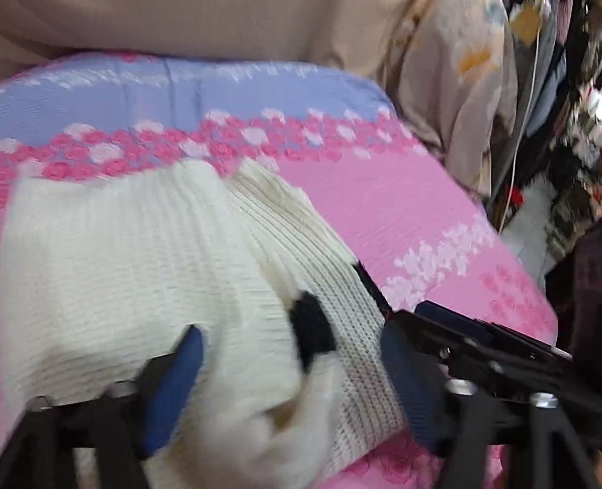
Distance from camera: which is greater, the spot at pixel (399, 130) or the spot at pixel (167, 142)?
The spot at pixel (399, 130) sits farther back.
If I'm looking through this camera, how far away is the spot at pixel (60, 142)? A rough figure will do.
Looks like 0.26 metres.
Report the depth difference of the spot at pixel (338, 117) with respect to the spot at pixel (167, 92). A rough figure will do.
0.15 metres behind.
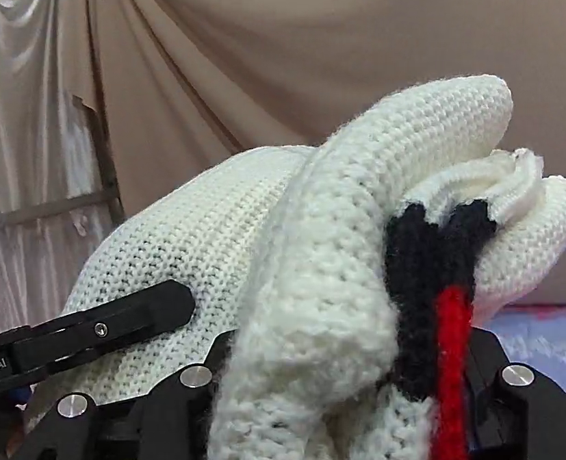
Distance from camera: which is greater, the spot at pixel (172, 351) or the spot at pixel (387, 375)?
The spot at pixel (172, 351) sits farther back.
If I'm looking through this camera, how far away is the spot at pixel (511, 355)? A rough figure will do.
Looks like 0.52 metres.
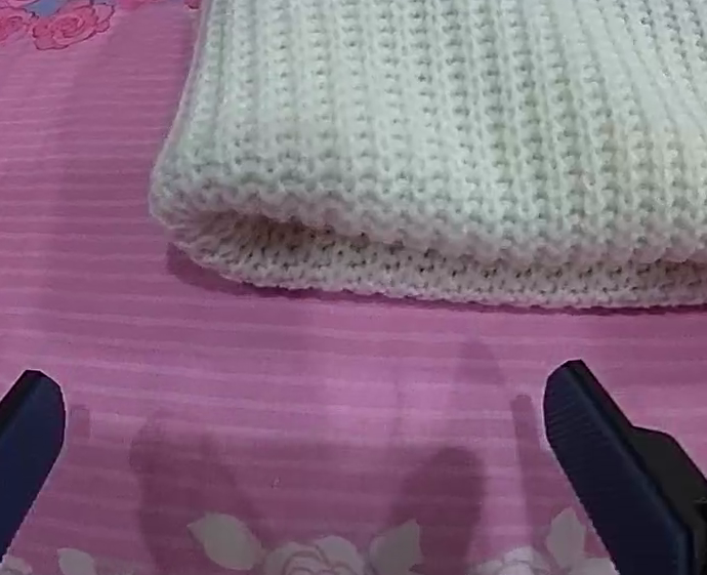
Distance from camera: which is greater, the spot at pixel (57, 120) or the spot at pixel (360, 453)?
The spot at pixel (57, 120) sits farther back.
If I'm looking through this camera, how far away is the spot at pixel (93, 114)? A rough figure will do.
Looks like 0.19 metres.
